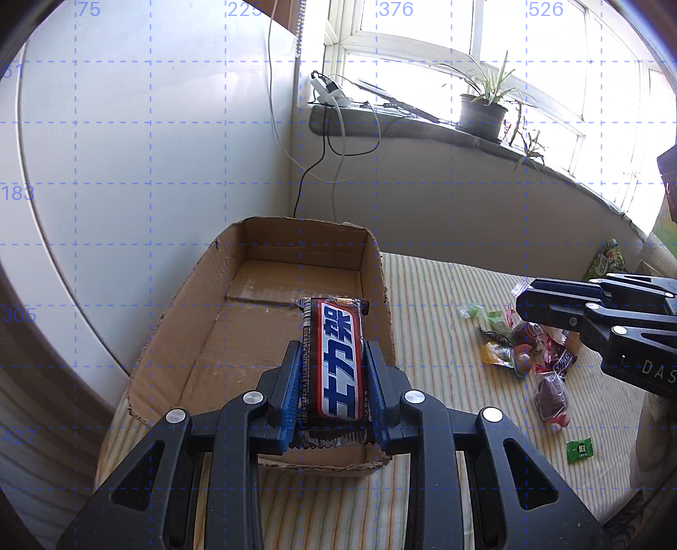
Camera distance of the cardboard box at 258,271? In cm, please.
31.5cm.
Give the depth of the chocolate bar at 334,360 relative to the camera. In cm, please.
10.6cm.
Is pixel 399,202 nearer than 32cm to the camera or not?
No.
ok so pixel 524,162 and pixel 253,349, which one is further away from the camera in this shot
Pixel 524,162.
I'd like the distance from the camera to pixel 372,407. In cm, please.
8.7cm.
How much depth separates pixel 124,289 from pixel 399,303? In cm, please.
12.4cm.
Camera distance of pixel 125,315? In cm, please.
18.1cm.
